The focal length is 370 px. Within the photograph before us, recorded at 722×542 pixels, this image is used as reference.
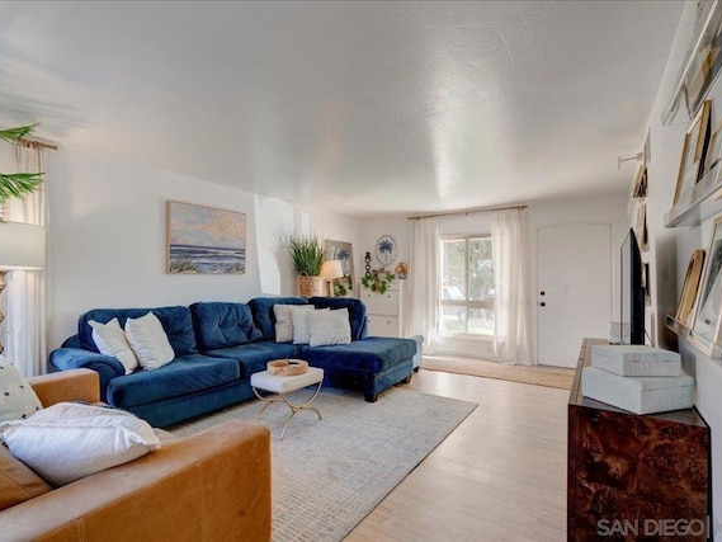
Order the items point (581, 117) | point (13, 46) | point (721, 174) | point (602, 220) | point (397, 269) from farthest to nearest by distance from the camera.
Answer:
point (397, 269) → point (602, 220) → point (581, 117) → point (13, 46) → point (721, 174)

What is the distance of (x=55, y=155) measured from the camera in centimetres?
293

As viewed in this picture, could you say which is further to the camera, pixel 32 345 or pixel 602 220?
pixel 602 220

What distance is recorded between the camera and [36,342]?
8.96 ft

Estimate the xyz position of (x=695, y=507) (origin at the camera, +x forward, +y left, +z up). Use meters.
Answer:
(1.12, -1.00, -0.71)

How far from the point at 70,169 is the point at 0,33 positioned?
171cm

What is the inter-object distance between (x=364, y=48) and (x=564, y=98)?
1.27 meters

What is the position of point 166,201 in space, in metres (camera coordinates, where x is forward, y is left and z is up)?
(3.72, 1.99, 0.71)

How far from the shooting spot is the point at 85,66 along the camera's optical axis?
1.81 m

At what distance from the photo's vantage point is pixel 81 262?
10.2 feet

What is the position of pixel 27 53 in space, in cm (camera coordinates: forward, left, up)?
(170, 157, 102)

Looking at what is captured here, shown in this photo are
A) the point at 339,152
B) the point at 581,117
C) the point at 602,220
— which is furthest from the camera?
the point at 602,220

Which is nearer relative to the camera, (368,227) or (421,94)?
(421,94)

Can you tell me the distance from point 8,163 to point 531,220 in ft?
18.5

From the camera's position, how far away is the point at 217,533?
119cm

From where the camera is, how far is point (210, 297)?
4154 millimetres

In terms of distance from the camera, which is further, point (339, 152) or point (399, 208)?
point (399, 208)

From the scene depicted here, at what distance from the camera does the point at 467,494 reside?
2.05 m

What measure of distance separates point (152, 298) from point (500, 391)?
3.72 metres

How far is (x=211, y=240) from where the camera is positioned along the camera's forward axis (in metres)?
4.13

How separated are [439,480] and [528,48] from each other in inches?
91.7

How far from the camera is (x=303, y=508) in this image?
1894 mm

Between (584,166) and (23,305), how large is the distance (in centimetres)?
485
